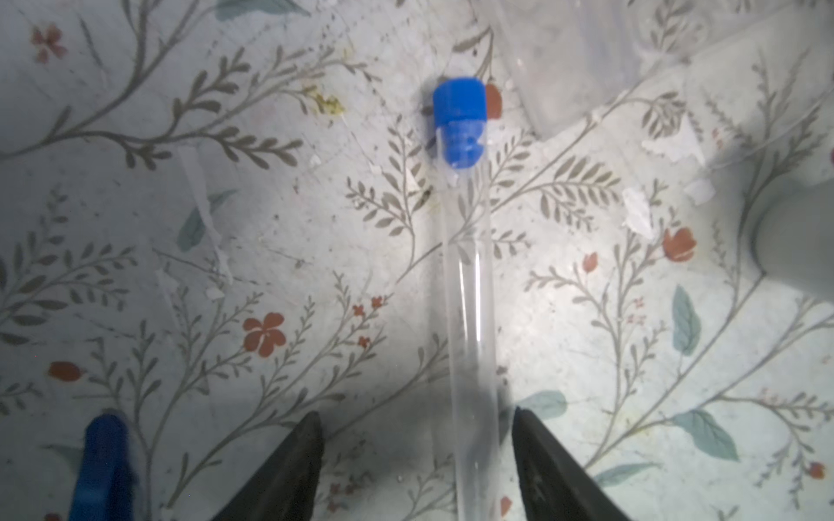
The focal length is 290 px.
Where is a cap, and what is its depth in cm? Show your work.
Location: (456, 103)
Edges: (436, 125), (486, 121)
Size in pixels = sqrt((486 - 436)**2 + (125 - 121)**2) = 50 px
True size ~ 1.4 cm
Depth = focal length * true size / size in pixels = 290 * 1.4 / 50 = 8.1 cm
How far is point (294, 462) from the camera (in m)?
0.07
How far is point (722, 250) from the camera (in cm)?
10.3
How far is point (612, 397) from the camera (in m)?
0.10
